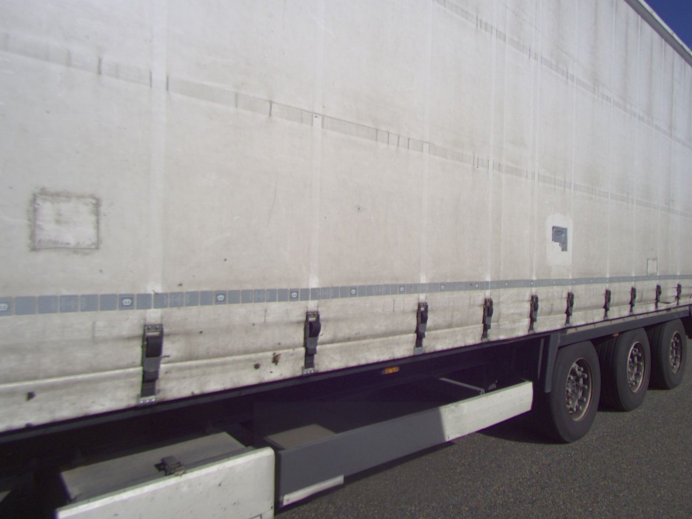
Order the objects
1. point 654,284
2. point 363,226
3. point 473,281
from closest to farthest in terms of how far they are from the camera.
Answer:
point 363,226
point 473,281
point 654,284

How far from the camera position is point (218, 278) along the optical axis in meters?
1.68

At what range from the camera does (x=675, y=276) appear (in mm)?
5203

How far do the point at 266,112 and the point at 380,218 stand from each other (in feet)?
2.61

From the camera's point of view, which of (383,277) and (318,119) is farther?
(383,277)

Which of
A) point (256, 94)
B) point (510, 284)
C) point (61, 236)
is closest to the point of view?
point (61, 236)

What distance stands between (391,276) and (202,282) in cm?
100

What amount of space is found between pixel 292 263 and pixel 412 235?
0.81 meters

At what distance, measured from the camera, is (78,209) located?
1.51 metres

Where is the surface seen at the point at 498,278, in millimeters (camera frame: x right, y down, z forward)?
(960, 117, 2831)

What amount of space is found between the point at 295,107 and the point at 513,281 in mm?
1867

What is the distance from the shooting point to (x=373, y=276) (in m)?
2.16

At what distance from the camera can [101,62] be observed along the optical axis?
4.92 feet

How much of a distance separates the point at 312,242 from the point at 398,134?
2.52 feet

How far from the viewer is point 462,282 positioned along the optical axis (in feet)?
9.82

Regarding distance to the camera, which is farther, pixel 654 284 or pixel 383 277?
pixel 654 284

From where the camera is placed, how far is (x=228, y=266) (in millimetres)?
1730

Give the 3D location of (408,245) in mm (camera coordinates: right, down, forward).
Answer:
(335, -72, 2406)

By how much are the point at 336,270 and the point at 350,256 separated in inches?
3.7

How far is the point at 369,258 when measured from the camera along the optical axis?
2181mm

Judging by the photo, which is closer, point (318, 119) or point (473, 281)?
point (318, 119)

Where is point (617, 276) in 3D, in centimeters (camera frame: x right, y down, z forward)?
(248, 15, 407)

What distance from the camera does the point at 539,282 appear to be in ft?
10.4
